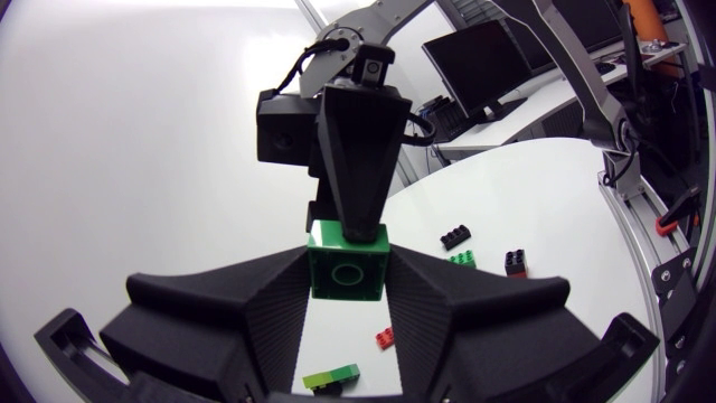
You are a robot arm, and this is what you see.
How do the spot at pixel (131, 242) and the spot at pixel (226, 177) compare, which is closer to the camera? the spot at pixel (131, 242)
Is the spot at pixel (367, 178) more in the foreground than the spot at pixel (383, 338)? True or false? true
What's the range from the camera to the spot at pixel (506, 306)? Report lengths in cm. 3.8 centimetres
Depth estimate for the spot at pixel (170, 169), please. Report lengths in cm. 62.4 centimetres
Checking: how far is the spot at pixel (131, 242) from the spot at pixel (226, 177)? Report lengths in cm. 37.3 centimetres
